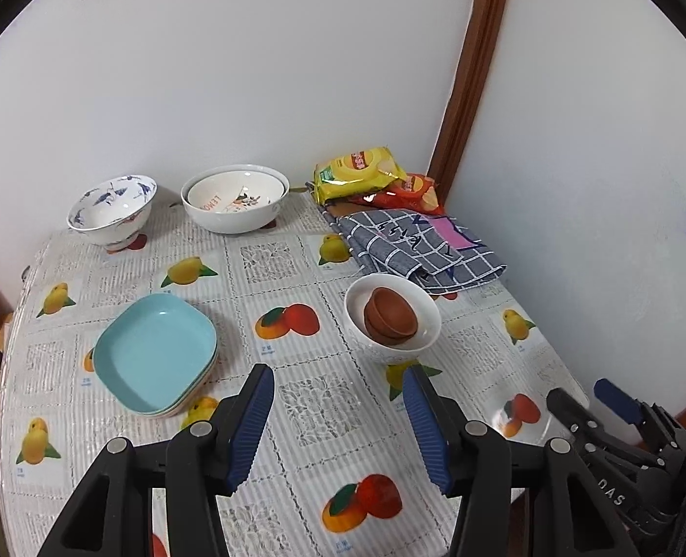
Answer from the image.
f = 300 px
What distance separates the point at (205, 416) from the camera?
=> 10.6 inches
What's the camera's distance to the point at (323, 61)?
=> 18.8 inches
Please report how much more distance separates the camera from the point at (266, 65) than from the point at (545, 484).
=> 15.5 inches
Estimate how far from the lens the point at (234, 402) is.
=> 3.4 inches
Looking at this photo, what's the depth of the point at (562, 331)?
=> 20.3 inches
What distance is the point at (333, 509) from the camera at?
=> 8.8 inches
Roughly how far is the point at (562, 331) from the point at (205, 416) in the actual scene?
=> 26.4 inches
